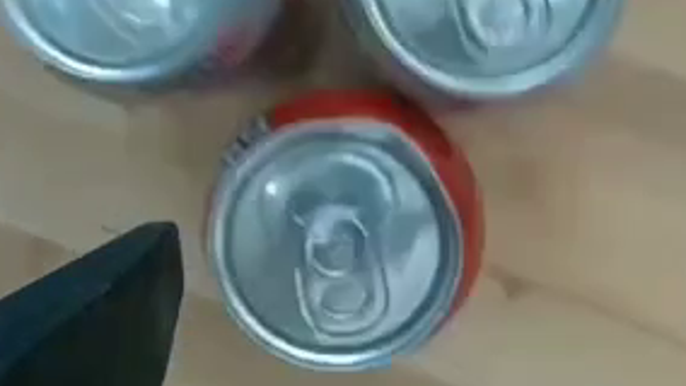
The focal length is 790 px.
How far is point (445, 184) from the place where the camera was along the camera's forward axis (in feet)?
0.55

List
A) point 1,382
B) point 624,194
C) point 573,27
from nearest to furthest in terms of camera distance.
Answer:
point 1,382, point 573,27, point 624,194

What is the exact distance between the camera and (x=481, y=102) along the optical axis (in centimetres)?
16.5

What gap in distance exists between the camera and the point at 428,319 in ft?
0.55

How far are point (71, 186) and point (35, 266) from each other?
0.03m

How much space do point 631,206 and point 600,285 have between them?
0.104ft

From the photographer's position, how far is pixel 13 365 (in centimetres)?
7.0

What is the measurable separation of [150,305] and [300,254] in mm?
75

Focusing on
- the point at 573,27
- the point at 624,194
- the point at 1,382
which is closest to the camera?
the point at 1,382

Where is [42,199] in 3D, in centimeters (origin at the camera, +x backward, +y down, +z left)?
(-30.1, 0.2, 11.2)

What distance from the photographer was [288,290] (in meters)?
0.17

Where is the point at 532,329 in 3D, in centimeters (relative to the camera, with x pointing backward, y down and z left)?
(-29.2, 5.0, -7.1)

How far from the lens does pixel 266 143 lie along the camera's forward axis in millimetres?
167

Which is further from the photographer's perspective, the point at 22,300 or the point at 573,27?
the point at 573,27

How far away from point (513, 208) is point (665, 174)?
5.6 centimetres

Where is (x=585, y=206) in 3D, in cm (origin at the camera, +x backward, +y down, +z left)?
(-28.3, 0.5, -8.9)

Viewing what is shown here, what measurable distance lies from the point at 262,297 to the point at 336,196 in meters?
0.03

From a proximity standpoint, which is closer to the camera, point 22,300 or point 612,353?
point 22,300

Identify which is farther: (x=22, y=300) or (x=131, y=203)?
(x=131, y=203)

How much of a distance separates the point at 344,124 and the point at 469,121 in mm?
125

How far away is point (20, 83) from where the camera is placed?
0.968 feet

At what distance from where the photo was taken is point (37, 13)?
0.17 m

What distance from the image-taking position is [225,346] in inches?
11.99
